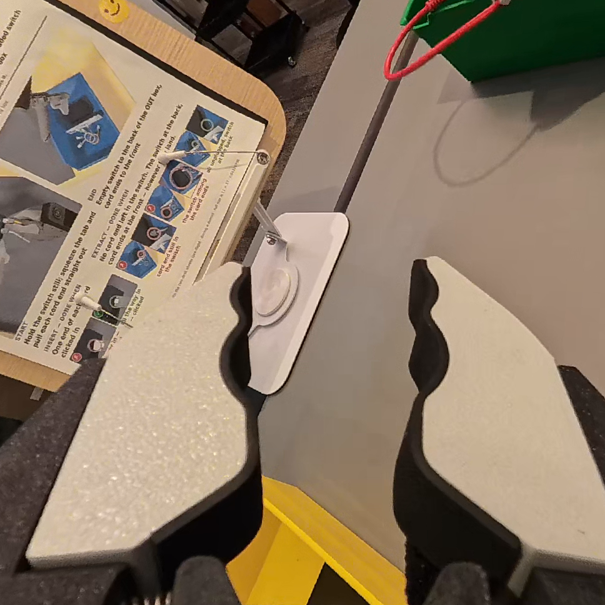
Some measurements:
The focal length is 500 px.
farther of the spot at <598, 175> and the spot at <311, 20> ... The spot at <311, 20>.
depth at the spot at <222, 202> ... 48 cm.
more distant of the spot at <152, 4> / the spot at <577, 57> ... The spot at <152, 4>.
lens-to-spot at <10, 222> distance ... 44 cm.
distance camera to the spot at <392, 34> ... 67 cm.
